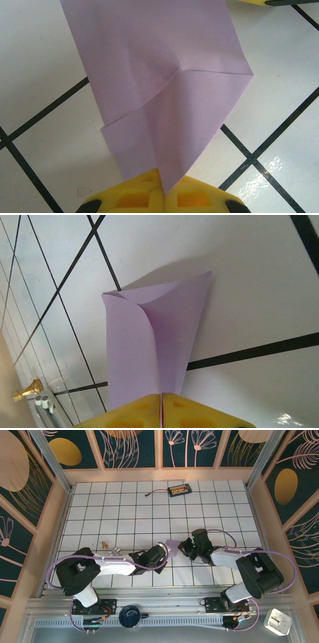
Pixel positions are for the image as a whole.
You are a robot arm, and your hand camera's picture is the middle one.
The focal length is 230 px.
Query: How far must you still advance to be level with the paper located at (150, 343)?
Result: 1.8 in
